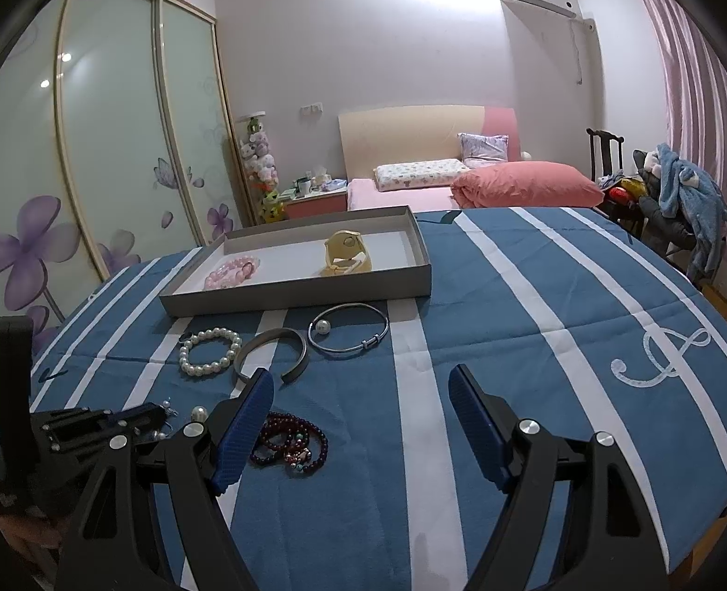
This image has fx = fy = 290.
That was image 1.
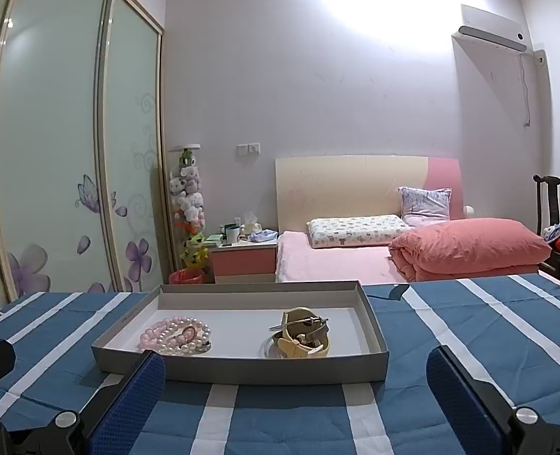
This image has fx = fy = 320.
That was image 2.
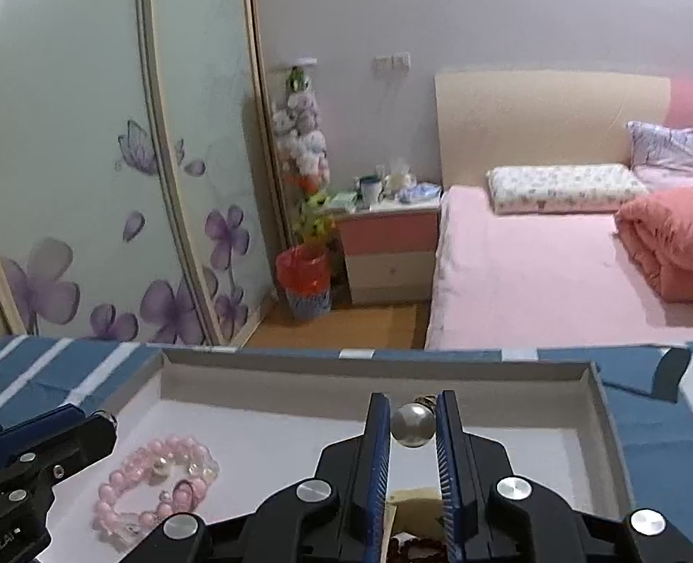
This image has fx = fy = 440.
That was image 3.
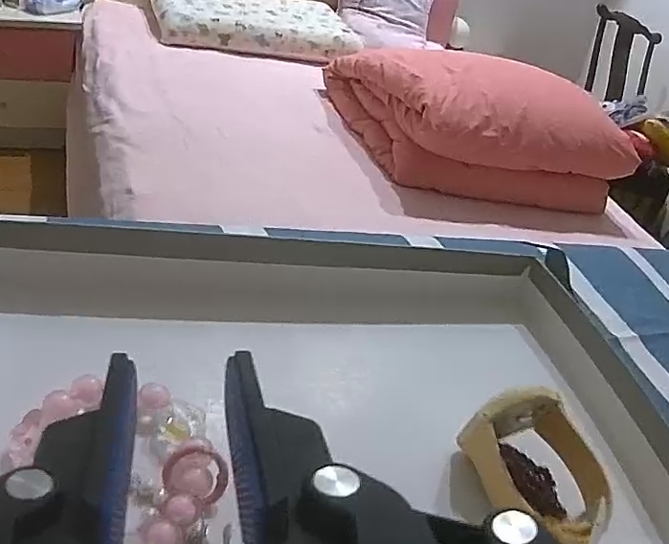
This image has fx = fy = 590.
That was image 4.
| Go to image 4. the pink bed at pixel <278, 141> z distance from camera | 1.219 metres |
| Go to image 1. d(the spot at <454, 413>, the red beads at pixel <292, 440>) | 0.105 metres |
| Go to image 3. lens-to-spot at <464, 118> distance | 1.865 metres |
